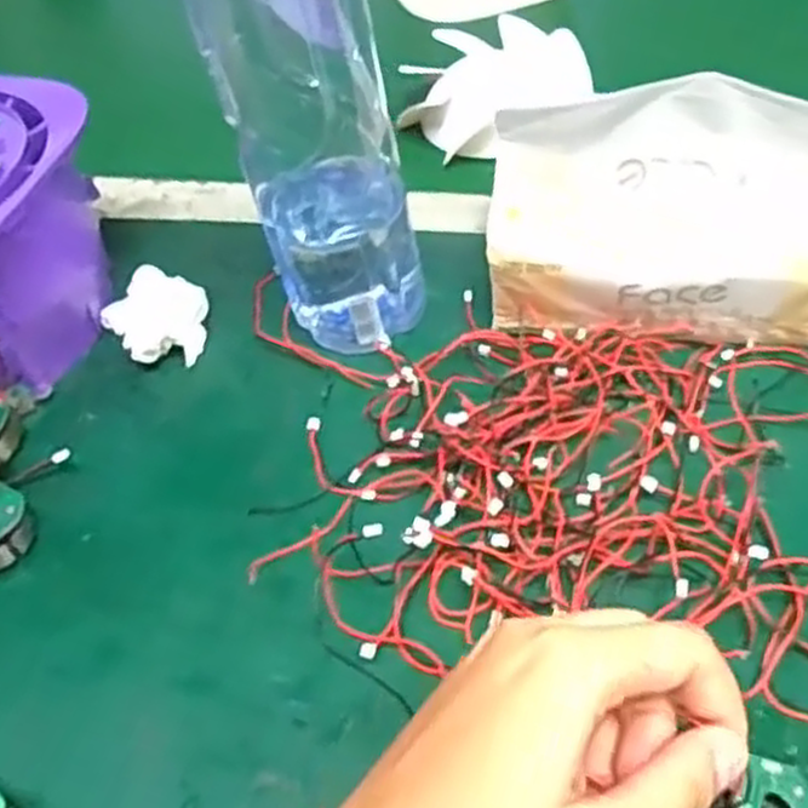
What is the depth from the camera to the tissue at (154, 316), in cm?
42.4
